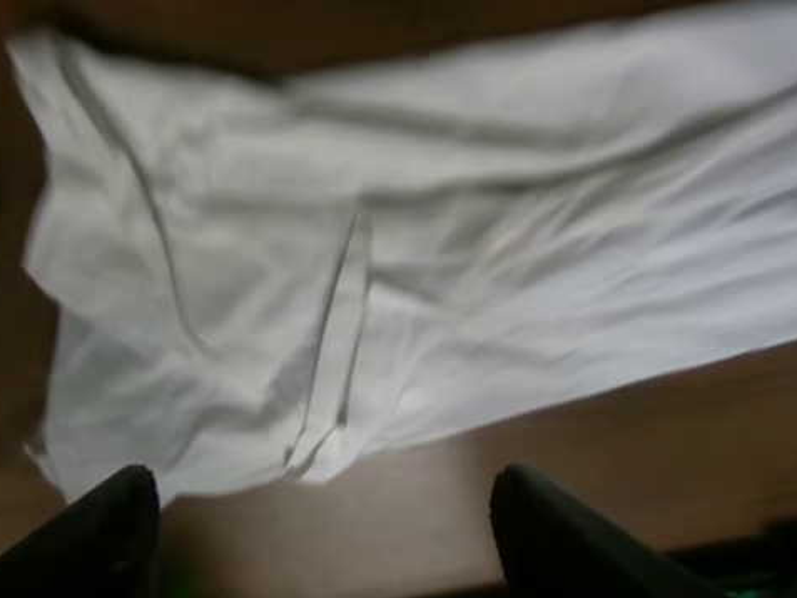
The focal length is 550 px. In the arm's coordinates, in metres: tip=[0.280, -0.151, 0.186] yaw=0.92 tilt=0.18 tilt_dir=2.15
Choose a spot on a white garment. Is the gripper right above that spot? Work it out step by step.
White garment: at (373, 256)
Spot straight below the gripper: (300, 258)
Gap right in the picture ≈ 0.038 m
Gap up in the picture ≈ 0.001 m
Picture right, in the arm's axes = (cos(yaw), sin(yaw)) = (cos(0.92), sin(0.92)) = (0.606, 0.796)
Picture up, in the arm's axes = (-sin(yaw), cos(yaw)) = (-0.796, 0.606)
Move = gap right × picture right + gap up × picture up = 0.038 × (0.606, 0.796) + 0.001 × (-0.796, 0.606) = (0.022, 0.031) m
Goal = tip + move = (0.280, -0.151) + (0.022, 0.031) = (0.302, -0.120) m
Distance to move = √(0.022² + 0.031²) = 0.038 m
Lined up (within 0.02 m)? 0.038 ≥ 0.02, so no
